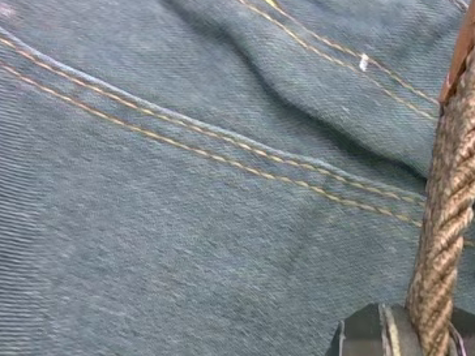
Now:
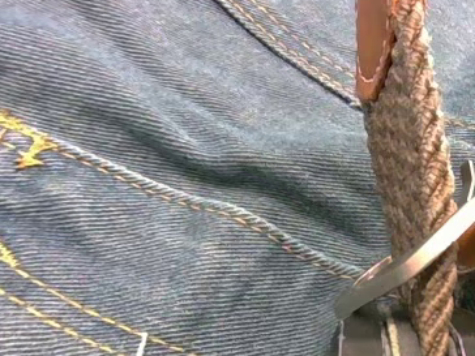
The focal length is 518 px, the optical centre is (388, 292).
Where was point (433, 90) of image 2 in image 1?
moved
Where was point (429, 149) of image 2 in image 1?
moved
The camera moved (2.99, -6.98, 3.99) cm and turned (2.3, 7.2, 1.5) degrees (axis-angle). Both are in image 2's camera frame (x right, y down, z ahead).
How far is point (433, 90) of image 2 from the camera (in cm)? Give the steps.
In image 1: it moved, so can't triangulate
Depth ≈ 7.0 cm
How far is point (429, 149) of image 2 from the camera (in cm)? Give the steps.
In image 1: it moved, so can't triangulate
Depth ≈ 7.0 cm
